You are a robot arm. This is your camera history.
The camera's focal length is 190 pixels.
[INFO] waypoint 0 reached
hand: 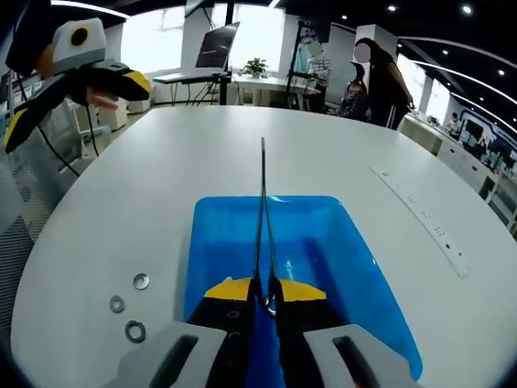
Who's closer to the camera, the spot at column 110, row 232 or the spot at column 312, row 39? The spot at column 110, row 232
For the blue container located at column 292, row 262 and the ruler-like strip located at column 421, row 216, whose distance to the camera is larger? The ruler-like strip
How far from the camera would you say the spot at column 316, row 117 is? 65.9 cm
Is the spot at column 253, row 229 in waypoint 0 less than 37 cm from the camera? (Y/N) Y
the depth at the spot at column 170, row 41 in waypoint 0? 289.0 cm
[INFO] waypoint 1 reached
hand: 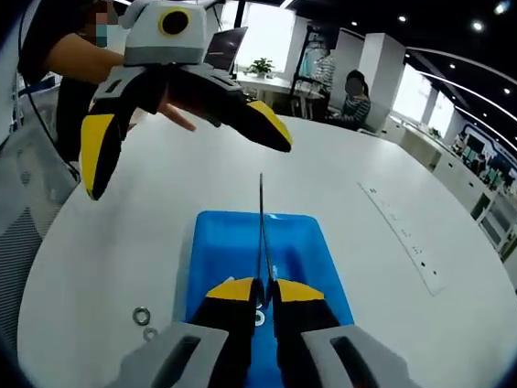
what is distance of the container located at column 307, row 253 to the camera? 19.6 cm
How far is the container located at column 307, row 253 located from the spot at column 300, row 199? 12.9 cm
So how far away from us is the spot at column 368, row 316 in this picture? 15.7 cm
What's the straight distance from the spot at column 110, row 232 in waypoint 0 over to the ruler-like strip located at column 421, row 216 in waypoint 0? 44.1 cm
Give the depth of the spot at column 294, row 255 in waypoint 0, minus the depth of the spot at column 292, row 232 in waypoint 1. -3.4 cm
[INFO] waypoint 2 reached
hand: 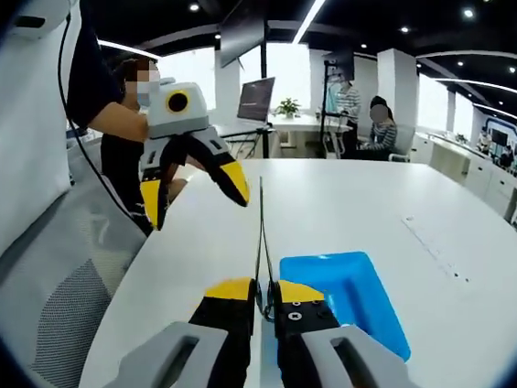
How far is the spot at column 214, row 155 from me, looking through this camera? 20.0 cm
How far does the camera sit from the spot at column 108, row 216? 28.0 cm
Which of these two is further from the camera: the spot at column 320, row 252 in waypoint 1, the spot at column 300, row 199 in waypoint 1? The spot at column 300, row 199 in waypoint 1
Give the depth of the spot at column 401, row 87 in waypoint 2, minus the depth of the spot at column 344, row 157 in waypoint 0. 229.0 cm
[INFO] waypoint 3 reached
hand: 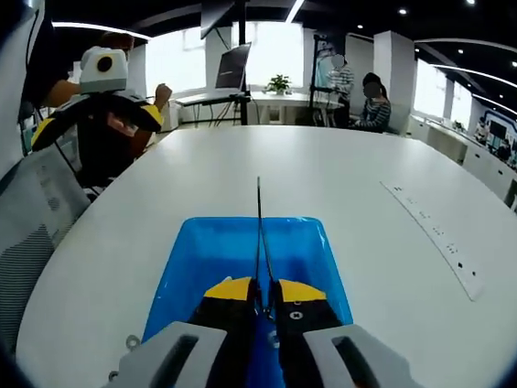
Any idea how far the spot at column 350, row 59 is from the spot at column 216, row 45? 297.2 cm
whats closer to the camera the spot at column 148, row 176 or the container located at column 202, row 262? The container located at column 202, row 262
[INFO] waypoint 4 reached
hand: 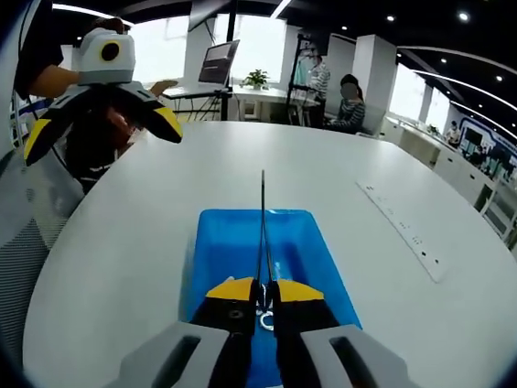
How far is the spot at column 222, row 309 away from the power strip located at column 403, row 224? 36.0 cm
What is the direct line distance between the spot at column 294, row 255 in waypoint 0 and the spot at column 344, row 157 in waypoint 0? 28.9 cm
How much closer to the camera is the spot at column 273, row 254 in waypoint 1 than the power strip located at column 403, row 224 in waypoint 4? 7.4 cm
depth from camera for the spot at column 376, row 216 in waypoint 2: 39.0 cm
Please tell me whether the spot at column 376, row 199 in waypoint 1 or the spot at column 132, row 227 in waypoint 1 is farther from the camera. The spot at column 376, row 199 in waypoint 1
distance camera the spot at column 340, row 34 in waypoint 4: 301.6 cm
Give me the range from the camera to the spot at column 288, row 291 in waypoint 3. 9.1 cm
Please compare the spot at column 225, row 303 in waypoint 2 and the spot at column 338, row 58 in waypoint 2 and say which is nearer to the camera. The spot at column 225, row 303 in waypoint 2
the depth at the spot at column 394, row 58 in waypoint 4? 259.3 cm
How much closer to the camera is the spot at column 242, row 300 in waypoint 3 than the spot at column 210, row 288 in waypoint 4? 9.2 cm
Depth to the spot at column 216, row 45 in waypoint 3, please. 330.2 cm
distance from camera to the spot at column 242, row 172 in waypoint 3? 36.4 cm
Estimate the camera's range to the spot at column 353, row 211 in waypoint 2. 41.8 cm
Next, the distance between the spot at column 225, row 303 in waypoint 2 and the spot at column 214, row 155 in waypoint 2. 15.4 cm
